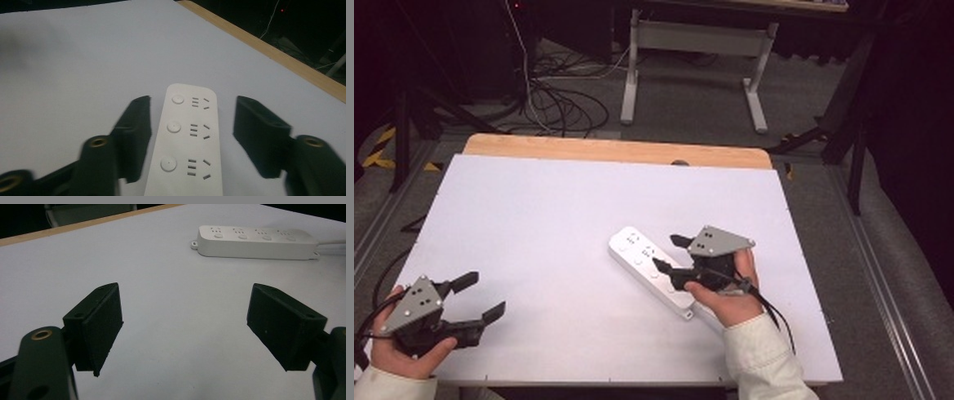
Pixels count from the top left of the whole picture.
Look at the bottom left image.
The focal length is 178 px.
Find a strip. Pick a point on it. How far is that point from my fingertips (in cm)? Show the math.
Where the fingertips would meet: pixel (188, 305), depth ≈ 11.2 cm
Strip: pixel (257, 241), depth ≈ 30.2 cm
Forward = object depth − fingertip depth = 30.2 − 11.2 = 19.0 cm
Right of the fingertips ≈ 13.5 cm
Down from the fingertips ≈ -10.7 cm
Straight-line distance = √(forward² + right² + down²) = √(19.0² + 13.5² + (-10.7)²) = 25.6 cm
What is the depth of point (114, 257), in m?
0.321
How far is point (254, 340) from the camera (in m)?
0.187
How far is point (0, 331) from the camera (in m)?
0.192
